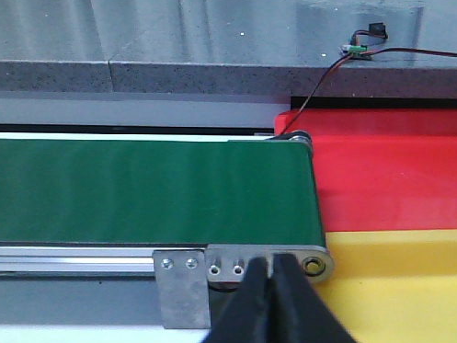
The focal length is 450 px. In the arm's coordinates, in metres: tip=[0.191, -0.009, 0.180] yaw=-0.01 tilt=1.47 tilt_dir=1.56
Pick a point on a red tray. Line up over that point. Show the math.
Red tray: at (418, 179)
Going straight down, the gripper lands: below the picture
Error right in the picture ≈ 0.158 m
Error up in the picture ≈ 0.351 m
Picture right, in the arm's axes = (cos(yaw), sin(yaw)) = (cos(-0.01), sin(-0.01)) = (1.000, -0.010)
Picture up, in the arm's axes = (-sin(yaw), cos(yaw)) = (0.010, 1.000)
Move = error right * picture right + error up * picture up = 0.158 * (1.000, -0.010) + 0.351 * (0.010, 1.000) = (0.162, 0.349) m
New position = tip + move = (0.191, -0.009) + (0.162, 0.349) = (0.353, 0.340) m
Length of the move = sqrt(0.162^2 + 0.349^2) = 0.385 m
Already lined up (within 0.02 m)? 0.385 >= 0.02, so no
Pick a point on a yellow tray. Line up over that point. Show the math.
Yellow tray: at (437, 317)
Going straight down, the gripper lands: below the picture
Error right in the picture ≈ 0.113 m
Error up in the picture ≈ 0.153 m
Picture right, in the arm's axes = (cos(yaw), sin(yaw)) = (cos(-0.01), sin(-0.01)) = (1.000, -0.010)
Picture up, in the arm's axes = (-sin(yaw), cos(yaw)) = (0.010, 1.000)
Move = error right * picture right + error up * picture up = 0.113 * (1.000, -0.010) + 0.153 * (0.010, 1.000) = (0.115, 0.152) m
New position = tip + move = (0.191, -0.009) + (0.115, 0.152) = (0.306, 0.143) m
Length of the move = sqrt(0.115^2 + 0.152^2) = 0.191 m
Already lined up (within 0.02 m)? 0.191 >= 0.02, so no
